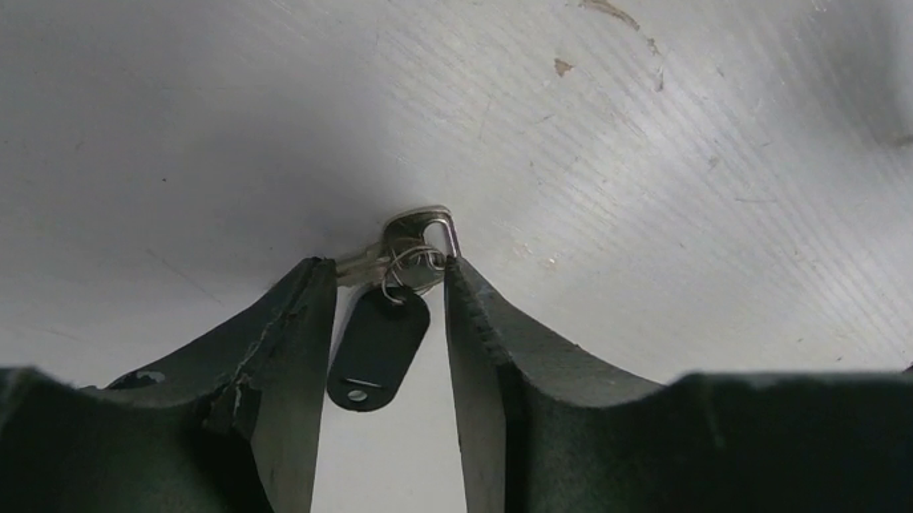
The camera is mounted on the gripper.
[request] Gripper pointing at the black-tagged key located at (420, 237) with under 0.77 in of offset from its axis? Answer yes or no.
[reply] Yes.
[request] Distance of the black-tagged key located at (420, 237) from the lens? Measure in inches. Round it. Digits only.
[reply] 6
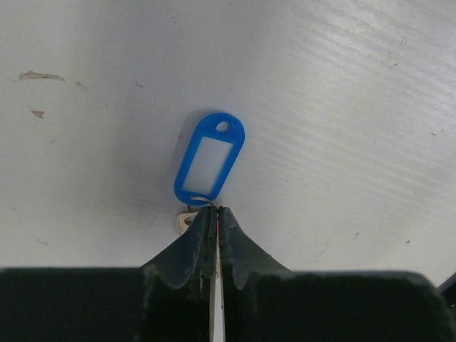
[request] Gripper pointing at the tag located at (209, 157) with under 2 in of offset from its axis? Answer yes or no.
[reply] Yes.
[request] Distance of the tag located at (209, 157) from the lens? Measure in inches. Round it. Digits only.
[reply] 6
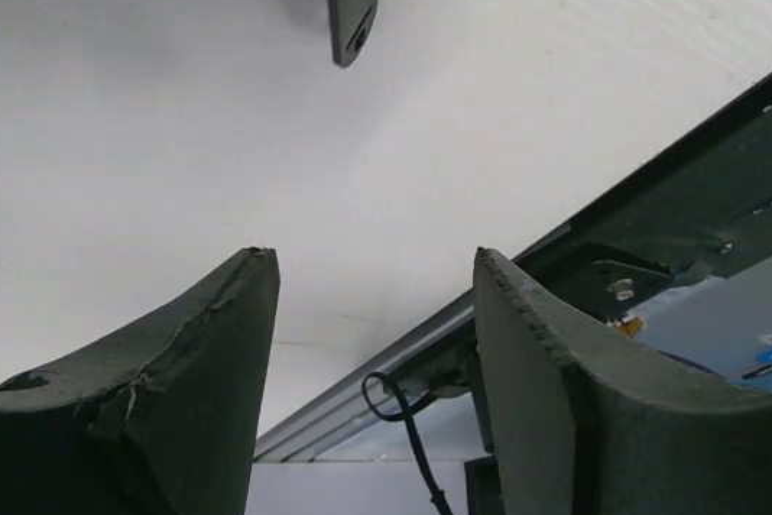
[request] Distance of the black rail located at (771, 162) from the lens? Measure in inches. Round it. Digits only.
[reply] 10
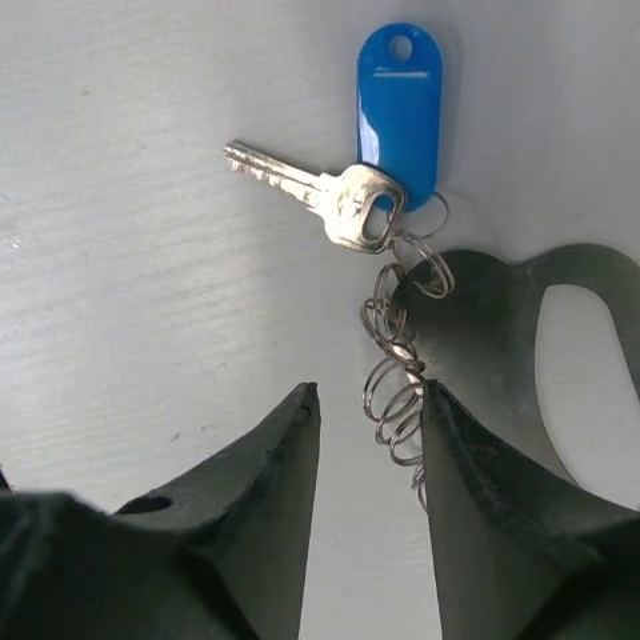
[request] Distance of the blue oval tag located at (399, 108) from the lens? Measure in inches. Round it. Digits only.
[reply] 6
